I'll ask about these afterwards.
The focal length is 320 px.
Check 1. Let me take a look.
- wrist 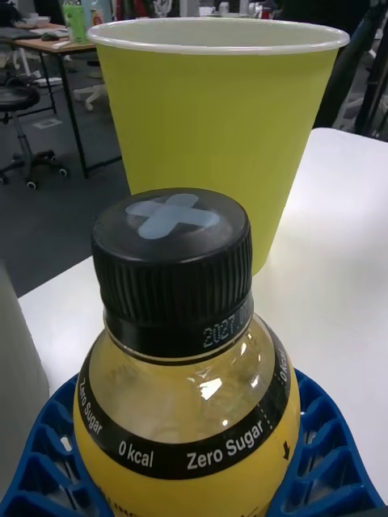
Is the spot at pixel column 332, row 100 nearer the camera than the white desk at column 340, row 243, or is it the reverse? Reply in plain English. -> The white desk at column 340, row 243, I think.
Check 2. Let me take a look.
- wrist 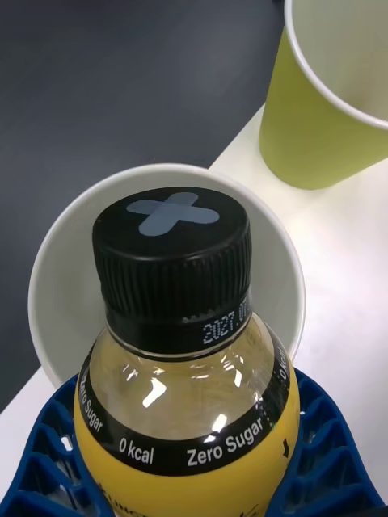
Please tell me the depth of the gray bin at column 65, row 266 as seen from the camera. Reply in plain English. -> The camera is 0.271 m from the gray bin at column 65, row 266.
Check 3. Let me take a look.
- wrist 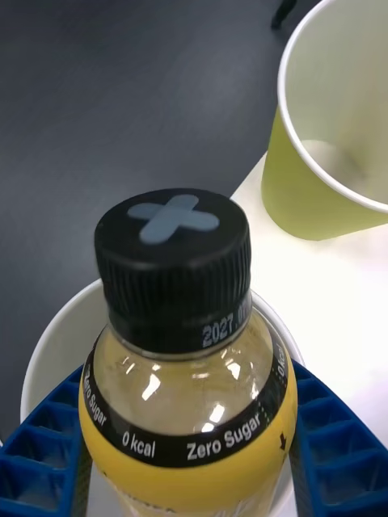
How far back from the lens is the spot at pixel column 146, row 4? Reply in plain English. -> I'd estimate 1.336 m.
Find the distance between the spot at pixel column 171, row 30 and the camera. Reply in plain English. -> Somewhere near 1.319 m.
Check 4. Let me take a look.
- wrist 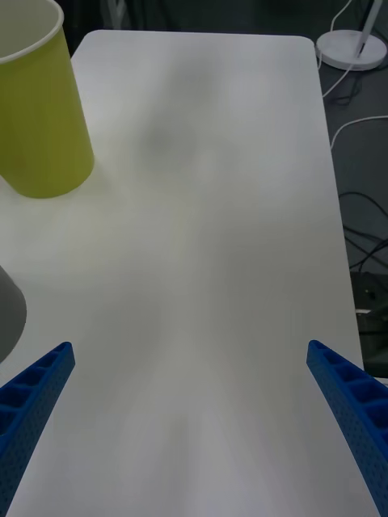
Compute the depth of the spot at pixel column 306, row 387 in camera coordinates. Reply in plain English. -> 0.376 m.
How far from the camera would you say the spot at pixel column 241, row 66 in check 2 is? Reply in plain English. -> The depth is 0.512 m.
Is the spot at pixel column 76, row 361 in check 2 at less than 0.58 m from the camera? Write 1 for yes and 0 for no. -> 1
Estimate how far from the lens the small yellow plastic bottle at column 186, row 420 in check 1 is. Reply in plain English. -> I'd estimate 0.081 m.
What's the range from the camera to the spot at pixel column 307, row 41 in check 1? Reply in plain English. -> The depth is 0.287 m.
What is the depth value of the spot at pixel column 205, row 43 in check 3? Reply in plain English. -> 1.310 m or so.
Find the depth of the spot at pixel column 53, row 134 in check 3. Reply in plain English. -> Close to 1.287 m.
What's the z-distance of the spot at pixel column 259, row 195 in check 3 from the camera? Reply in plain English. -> Its depth is about 0.477 m.
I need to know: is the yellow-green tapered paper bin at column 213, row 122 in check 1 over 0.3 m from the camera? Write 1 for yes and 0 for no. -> 0
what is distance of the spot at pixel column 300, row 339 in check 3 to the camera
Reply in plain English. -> Maybe 0.446 m.
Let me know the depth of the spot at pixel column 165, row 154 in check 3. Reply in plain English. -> 1.254 m or so.
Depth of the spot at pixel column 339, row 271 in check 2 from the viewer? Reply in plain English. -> Around 0.468 m.
